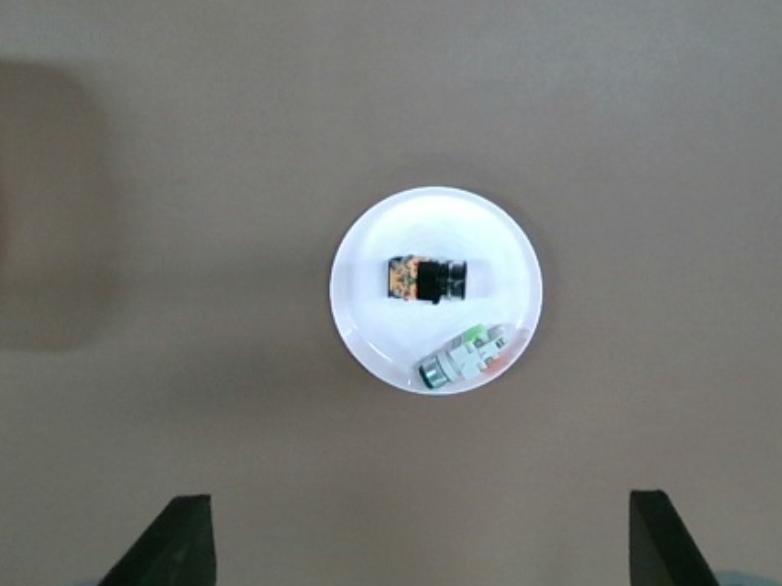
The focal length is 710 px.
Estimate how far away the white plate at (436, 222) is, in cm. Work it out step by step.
Real size ≈ 18.4 cm
Edge pixels: (330, 291), (541, 291)
Size in the image = 541 − 330 = 211 px
Distance from the camera = focal length × real size ÷ size in the image = 710 × 18.4 ÷ 211 = 61.9 cm
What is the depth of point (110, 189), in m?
0.623
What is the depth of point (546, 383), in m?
0.646
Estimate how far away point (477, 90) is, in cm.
60.7
